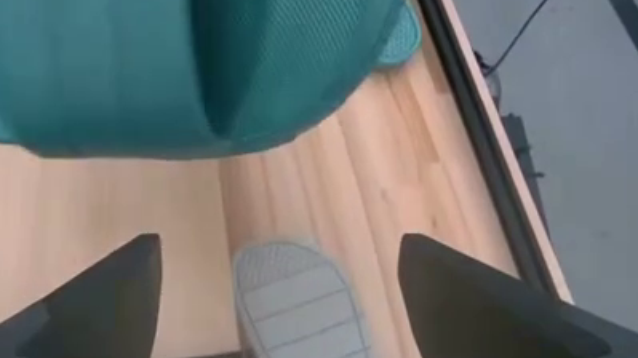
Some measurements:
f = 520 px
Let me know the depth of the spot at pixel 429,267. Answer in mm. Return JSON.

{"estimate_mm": 97}

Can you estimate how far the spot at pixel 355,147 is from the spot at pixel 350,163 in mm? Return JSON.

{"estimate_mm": 20}

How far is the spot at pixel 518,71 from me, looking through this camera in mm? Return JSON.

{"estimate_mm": 1640}

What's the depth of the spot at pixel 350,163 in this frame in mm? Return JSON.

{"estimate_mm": 567}

